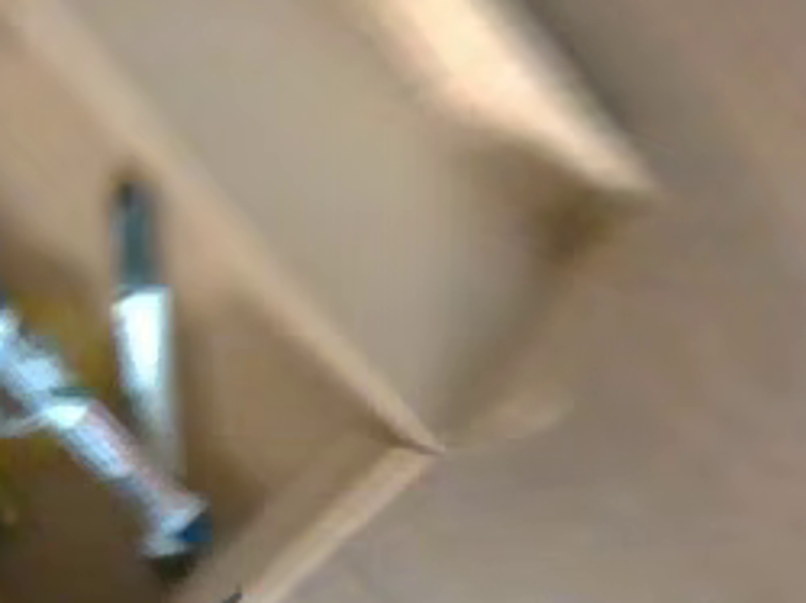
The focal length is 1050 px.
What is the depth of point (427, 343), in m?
0.353
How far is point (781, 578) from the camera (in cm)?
46.1
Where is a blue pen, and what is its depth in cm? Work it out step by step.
Location: (24, 365)
Edges: (11, 431), (68, 374)
Apparent size = sqrt((68 - 11)^2 + (431 - 374)^2) = 81 px
True size ≈ 2.8 cm
Distance from the camera = focal length * true size / apparent size = 1050 * 2.8 / 81 = 36.3 cm
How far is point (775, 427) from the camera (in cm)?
46.4
